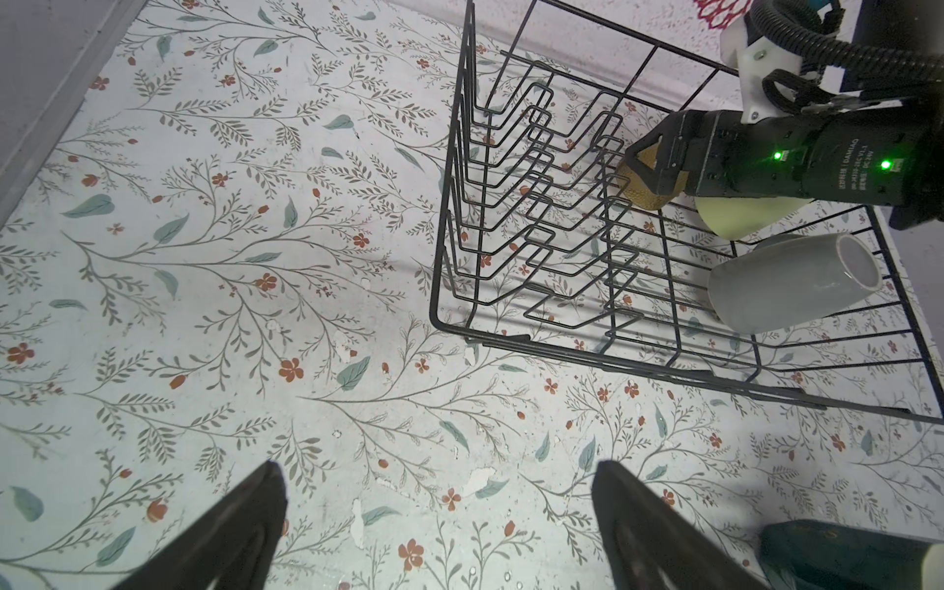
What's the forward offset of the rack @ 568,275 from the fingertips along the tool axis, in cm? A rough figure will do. 27 cm
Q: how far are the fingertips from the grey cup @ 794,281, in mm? 397 mm
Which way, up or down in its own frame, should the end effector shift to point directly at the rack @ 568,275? Down
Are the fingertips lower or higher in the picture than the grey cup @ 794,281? Lower
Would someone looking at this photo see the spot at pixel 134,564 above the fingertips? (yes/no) No
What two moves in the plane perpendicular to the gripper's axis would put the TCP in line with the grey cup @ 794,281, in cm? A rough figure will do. Right: 33 cm, then down: 4 cm
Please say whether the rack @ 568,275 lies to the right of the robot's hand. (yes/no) Yes
